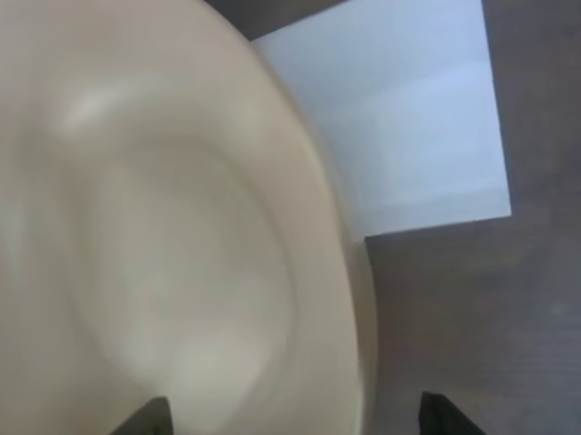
If the gripper stays where it is, which is farther from its fingertips, the large cream bowl @ (114, 236) or the white label @ (406, 120)?
1) the white label
2) the large cream bowl
Answer: 2) the large cream bowl
Determine whether the container @ (186, 265) lies to the left or right of the gripper fingers in image coordinates.
1) left
2) right
Answer: 1) left
Take the white label @ (406, 120) as the reference point: in the frame, is the container @ (186, 265) up or down from it?
1) up
2) down
Answer: 2) down
So if the arm pushes the gripper 5 centimeters forward, do the fingertips end up past the container @ (186, 265) or not?
1) Yes
2) No
Answer: 2) No
